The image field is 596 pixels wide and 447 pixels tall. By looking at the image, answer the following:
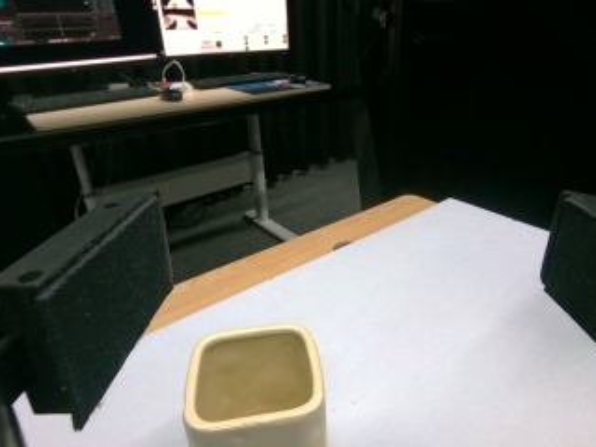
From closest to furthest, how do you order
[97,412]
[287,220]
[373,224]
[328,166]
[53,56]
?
[97,412], [373,224], [53,56], [287,220], [328,166]

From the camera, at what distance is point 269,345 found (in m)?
0.288

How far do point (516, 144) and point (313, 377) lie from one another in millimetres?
1191

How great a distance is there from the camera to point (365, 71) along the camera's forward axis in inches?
63.49

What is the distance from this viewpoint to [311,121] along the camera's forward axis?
2706mm

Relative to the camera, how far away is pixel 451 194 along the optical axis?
1489mm

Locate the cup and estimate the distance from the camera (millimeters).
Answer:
(254, 386), 299 millimeters

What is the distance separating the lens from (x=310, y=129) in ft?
8.891

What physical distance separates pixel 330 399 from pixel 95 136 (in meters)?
0.967

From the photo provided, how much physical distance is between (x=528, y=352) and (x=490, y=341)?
0.117 ft

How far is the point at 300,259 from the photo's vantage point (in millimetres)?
609

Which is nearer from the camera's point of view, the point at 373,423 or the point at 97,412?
the point at 373,423

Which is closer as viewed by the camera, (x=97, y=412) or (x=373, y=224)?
(x=97, y=412)

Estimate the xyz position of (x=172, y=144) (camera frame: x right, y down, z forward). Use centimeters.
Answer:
(-64.5, -41.0, 213.6)

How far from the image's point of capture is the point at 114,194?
166.4cm

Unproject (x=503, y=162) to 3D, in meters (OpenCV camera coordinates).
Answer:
(0.656, -0.193, 1.237)

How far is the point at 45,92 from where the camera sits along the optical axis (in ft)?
5.374

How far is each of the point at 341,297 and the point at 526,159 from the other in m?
0.959
